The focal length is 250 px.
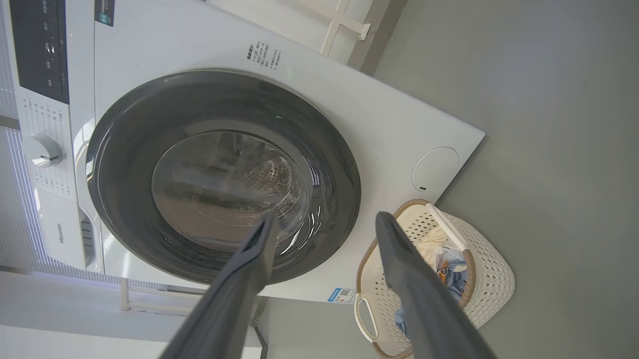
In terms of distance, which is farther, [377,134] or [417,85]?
[417,85]

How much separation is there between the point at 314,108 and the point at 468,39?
0.547m

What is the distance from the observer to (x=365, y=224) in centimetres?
55.8

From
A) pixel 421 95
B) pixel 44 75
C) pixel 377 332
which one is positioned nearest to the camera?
pixel 44 75

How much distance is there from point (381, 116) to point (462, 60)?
15.28 inches

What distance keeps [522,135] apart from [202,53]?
55.1 centimetres

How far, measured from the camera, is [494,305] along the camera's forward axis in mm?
361

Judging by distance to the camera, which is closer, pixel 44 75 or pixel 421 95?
pixel 44 75

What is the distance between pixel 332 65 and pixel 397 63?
66.9 cm

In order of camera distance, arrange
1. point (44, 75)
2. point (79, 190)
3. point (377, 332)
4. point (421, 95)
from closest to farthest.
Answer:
point (44, 75) < point (79, 190) < point (377, 332) < point (421, 95)

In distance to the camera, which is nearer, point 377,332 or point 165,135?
point 165,135

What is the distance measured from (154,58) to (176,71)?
0.101 feet

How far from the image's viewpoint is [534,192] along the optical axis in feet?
1.297

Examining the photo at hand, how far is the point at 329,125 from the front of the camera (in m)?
0.363

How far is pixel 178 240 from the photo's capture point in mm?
498

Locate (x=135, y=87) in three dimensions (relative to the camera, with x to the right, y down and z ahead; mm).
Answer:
(-256, -128, 341)

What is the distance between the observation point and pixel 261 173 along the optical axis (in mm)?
482

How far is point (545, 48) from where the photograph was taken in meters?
0.430

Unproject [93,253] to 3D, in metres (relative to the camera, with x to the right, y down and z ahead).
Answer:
(-0.445, 0.152, 0.475)

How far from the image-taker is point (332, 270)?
62.7 cm

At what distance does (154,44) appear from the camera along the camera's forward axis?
0.320 m

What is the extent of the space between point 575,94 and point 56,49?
30.09 inches

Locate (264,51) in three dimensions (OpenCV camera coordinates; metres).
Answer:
(-0.073, -0.177, 0.344)
